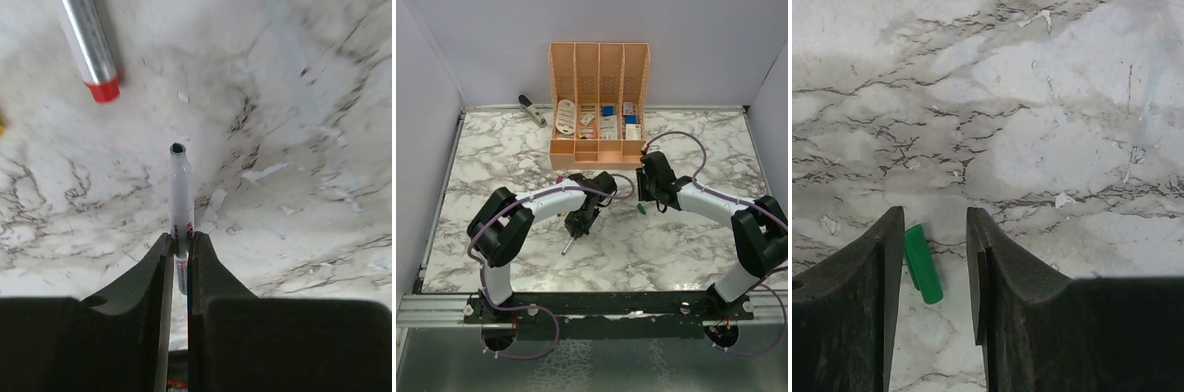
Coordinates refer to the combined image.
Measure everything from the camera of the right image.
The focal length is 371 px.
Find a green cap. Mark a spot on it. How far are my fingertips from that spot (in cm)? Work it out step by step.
Where the fingertips would meet: pixel (935, 214), depth: about 14.9 cm
Green cap: pixel (922, 275), depth: about 18.9 cm
Ahead = object depth - fingertip depth = 18.9 - 14.9 = 4.0 cm
Right of the fingertips: about -0.8 cm
Down from the fingertips: about 3.6 cm
Distance = sqrt(ahead^2 + right^2 + down^2) = sqrt(4.0^2 + (-0.8)^2 + 3.6^2) = 5.4 cm
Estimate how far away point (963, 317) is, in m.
0.201
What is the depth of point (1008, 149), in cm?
18.6
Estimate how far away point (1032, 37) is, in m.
0.178
